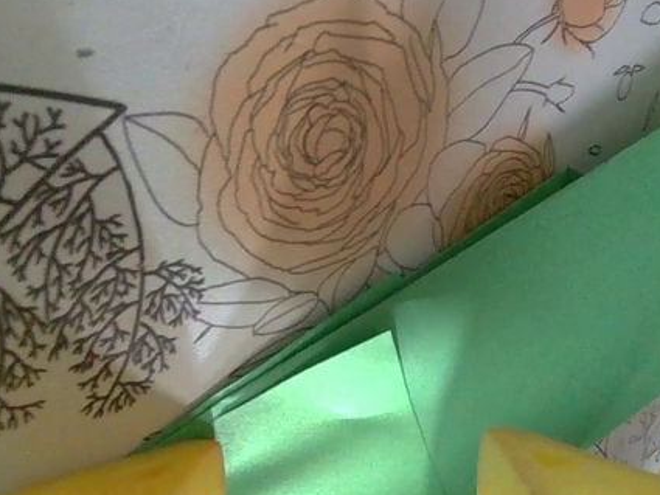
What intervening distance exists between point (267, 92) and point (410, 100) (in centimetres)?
2.4

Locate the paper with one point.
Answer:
(609, 286)

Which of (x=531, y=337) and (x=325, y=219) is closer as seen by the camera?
(x=325, y=219)

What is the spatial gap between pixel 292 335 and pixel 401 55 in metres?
0.044

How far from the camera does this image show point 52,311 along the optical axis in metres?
0.069

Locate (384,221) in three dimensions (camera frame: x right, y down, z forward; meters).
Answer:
(0.008, -0.004, 0.094)

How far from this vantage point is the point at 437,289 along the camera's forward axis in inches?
4.03

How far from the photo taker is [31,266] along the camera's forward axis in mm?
65

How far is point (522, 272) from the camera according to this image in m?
0.112

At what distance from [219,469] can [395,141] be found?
0.186 feet

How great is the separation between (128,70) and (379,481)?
8.9cm

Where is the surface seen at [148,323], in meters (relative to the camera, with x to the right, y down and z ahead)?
(-0.023, 0.010, 0.077)

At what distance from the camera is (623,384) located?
0.159 m

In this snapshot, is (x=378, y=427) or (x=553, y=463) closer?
(x=553, y=463)

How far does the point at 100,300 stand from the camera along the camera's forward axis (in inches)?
2.83

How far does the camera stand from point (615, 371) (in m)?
0.153

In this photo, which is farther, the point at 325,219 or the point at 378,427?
the point at 378,427

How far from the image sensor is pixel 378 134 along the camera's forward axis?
3.39 inches
